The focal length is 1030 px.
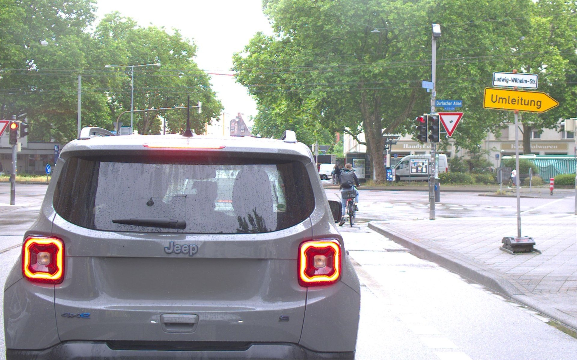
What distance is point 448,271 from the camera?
1553cm

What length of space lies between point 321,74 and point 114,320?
220 ft

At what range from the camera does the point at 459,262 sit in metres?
16.5

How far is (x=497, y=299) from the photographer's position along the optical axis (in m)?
12.2

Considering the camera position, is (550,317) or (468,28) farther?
(468,28)

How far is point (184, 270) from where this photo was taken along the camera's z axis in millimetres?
4742

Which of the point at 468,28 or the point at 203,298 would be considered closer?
the point at 203,298

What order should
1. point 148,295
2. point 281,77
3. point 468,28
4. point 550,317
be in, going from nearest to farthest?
point 148,295 < point 550,317 < point 468,28 < point 281,77

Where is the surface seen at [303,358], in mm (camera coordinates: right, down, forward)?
(82, 850, 4838)

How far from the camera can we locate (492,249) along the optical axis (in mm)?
17919

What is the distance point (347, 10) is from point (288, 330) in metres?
67.2

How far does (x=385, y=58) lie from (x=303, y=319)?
72777 millimetres

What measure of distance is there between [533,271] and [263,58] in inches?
2418

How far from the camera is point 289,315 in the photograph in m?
4.84

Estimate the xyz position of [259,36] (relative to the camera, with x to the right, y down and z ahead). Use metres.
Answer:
(-2.08, -10.71, 79.33)

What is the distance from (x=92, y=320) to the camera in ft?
15.6

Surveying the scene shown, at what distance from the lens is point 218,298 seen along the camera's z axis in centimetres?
480

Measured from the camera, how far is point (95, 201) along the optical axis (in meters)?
4.84

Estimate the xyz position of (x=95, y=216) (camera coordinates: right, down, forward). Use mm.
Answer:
(-898, 188, 4824)

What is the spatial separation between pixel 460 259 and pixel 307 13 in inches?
2281

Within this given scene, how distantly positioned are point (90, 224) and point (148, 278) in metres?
0.37

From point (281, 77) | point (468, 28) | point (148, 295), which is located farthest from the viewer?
point (281, 77)

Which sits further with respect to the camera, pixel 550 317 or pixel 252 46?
pixel 252 46
